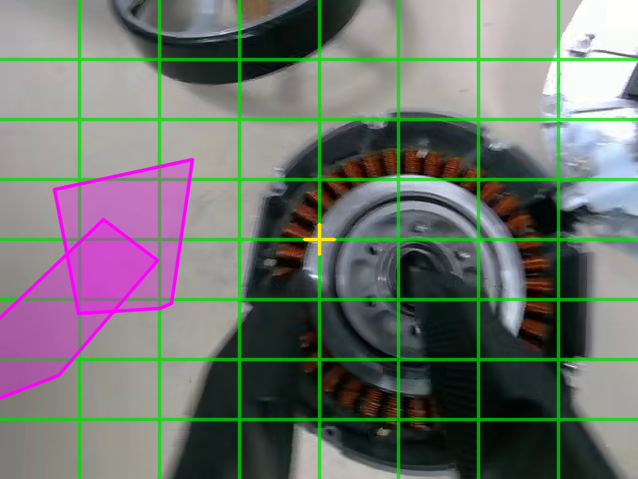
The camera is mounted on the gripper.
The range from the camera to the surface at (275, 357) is 6.3cm.
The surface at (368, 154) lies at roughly 10.7cm from the camera.
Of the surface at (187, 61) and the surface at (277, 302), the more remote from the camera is the surface at (187, 61).
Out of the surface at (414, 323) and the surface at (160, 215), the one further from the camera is the surface at (160, 215).
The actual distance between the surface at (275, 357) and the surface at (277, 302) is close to 1.5cm.
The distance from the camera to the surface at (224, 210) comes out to 13.6cm.
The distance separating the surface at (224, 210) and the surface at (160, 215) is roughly 2.3cm.
